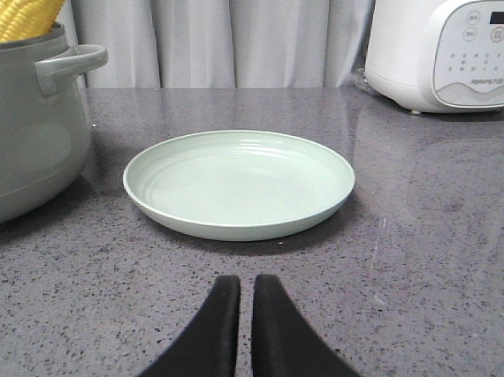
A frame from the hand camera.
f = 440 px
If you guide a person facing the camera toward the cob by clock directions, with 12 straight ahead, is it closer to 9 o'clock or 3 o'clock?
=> 3 o'clock
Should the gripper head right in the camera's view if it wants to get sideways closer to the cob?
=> no
